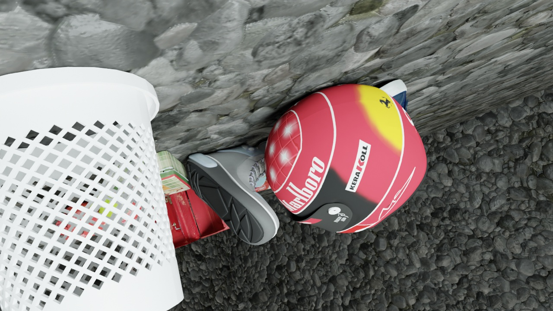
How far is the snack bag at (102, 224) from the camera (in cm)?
83.5
